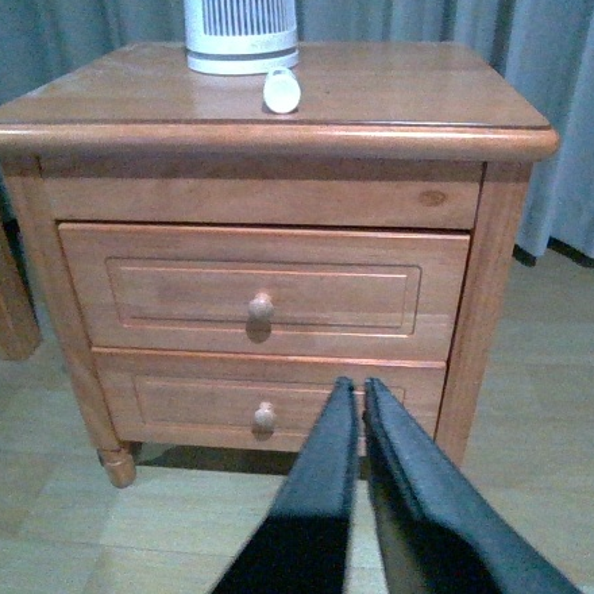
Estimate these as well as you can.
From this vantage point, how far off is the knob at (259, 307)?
53.6cm.
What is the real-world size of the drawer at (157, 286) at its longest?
38.7cm.
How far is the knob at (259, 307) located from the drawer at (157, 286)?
10.7cm.
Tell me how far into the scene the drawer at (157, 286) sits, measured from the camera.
54.5cm.
